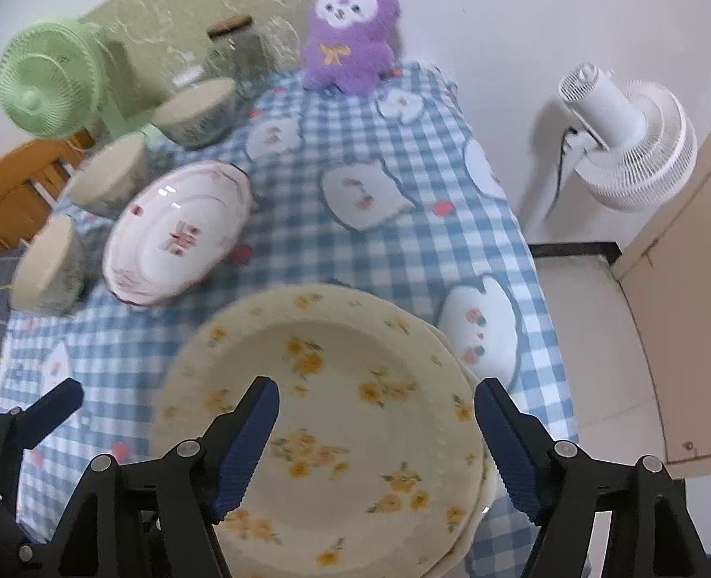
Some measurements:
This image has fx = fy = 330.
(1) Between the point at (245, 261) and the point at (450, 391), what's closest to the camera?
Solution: point at (450, 391)
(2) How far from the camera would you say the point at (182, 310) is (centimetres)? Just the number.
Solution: 26.8
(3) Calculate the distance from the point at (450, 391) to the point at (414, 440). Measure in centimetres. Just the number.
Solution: 3.7
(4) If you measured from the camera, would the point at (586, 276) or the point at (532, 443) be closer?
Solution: point at (532, 443)
